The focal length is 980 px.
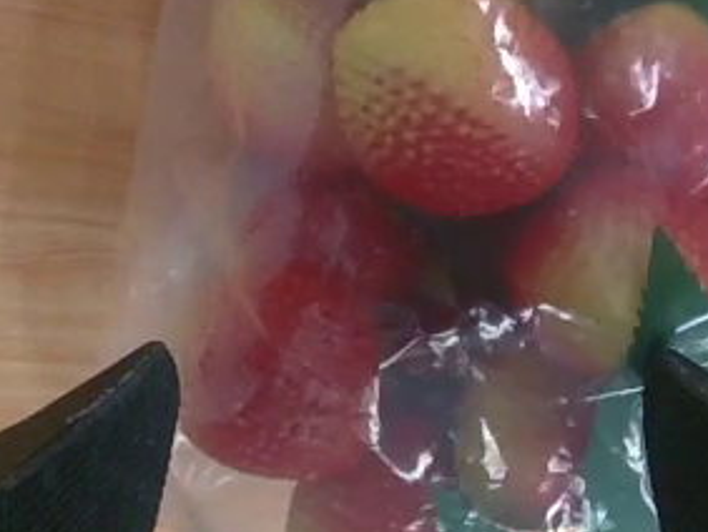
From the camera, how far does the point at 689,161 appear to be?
5.38 inches

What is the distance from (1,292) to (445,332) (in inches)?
3.99

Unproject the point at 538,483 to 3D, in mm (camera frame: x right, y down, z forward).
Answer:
(28, 33, 149)

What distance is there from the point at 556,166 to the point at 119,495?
2.89 inches

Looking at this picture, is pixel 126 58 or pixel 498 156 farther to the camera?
pixel 126 58

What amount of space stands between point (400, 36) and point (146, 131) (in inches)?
3.12

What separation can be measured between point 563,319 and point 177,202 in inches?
3.51

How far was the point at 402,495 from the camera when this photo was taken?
15.6cm

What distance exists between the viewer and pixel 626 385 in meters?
0.145

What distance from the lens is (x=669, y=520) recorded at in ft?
0.434

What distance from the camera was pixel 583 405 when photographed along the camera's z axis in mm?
146

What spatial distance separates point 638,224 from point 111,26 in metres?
0.111

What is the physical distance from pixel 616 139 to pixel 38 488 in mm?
88

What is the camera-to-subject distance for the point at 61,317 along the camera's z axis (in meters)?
0.210

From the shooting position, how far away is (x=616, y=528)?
0.499ft

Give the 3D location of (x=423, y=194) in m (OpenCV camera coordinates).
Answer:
(0.010, -0.011, 0.145)

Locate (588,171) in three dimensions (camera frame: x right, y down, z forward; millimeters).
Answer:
(34, -14, 139)

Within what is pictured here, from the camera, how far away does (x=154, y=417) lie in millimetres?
137

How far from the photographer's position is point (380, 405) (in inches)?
6.08
